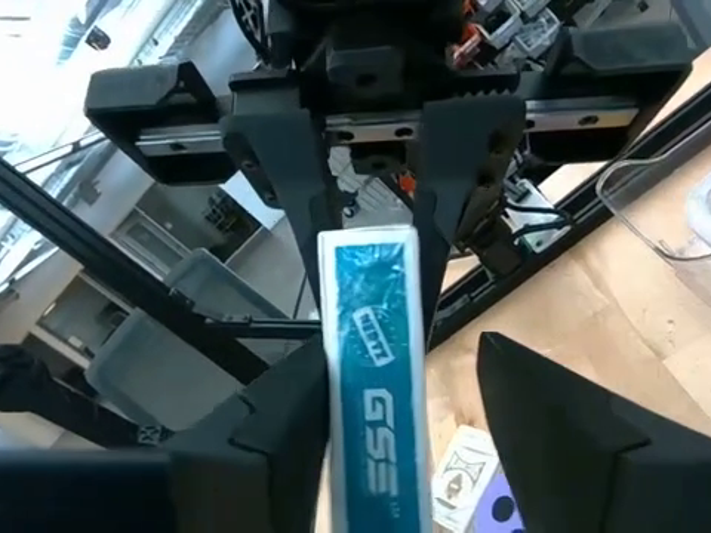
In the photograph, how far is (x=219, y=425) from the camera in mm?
63

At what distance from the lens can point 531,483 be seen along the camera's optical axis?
3.11 inches

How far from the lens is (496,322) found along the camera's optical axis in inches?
22.78

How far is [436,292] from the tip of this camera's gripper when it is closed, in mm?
34

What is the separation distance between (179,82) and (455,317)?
1.701ft

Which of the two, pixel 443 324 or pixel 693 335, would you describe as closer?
pixel 693 335

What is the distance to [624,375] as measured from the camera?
39.9 cm

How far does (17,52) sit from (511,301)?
4.36 meters

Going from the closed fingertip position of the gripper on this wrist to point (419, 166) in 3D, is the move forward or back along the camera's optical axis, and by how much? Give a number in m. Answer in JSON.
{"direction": "forward", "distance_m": 0.035}

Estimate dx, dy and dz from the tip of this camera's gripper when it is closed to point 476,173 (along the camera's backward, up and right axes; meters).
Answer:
(-0.032, 0.046, 0.024)

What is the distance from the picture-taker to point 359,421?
9.3 centimetres

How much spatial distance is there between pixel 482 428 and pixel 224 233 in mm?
4584

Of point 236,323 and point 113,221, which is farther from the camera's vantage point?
point 113,221

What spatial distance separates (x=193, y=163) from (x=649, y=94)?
161 mm

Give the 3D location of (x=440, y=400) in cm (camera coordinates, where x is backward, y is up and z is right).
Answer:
(-55.7, -15.6, 9.9)

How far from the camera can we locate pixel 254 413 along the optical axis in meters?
0.07

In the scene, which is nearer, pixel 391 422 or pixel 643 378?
pixel 391 422

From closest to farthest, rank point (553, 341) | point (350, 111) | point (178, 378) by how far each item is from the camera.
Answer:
point (350, 111) < point (553, 341) < point (178, 378)

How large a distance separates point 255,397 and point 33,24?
4.60 meters

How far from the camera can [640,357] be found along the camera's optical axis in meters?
0.40

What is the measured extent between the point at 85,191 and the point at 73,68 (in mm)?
1070

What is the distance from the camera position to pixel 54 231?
1.871 ft

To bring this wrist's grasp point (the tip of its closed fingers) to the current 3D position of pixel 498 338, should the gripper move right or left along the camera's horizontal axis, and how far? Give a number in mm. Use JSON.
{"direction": "right", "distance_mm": 19}

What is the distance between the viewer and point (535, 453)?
0.254 feet

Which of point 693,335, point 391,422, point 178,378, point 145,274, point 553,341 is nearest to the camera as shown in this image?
point 391,422

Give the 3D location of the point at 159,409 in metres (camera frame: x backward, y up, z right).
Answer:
(-1.205, -0.361, -0.496)

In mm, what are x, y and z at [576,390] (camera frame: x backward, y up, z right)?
(-73, -19, 34)
